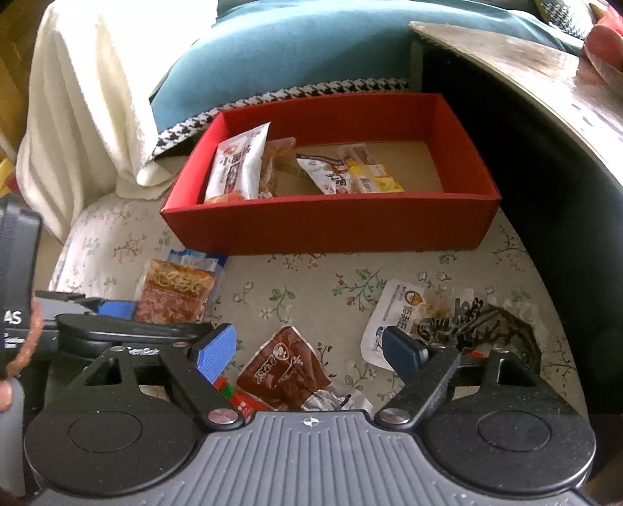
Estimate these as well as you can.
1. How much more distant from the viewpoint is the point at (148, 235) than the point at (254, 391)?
It's 11.7 centimetres deeper.
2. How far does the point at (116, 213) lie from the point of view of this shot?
That's 34.7 centimetres.
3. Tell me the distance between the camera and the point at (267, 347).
Somewhere near 20.3 centimetres.
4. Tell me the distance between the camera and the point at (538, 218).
About 19.7 centimetres.
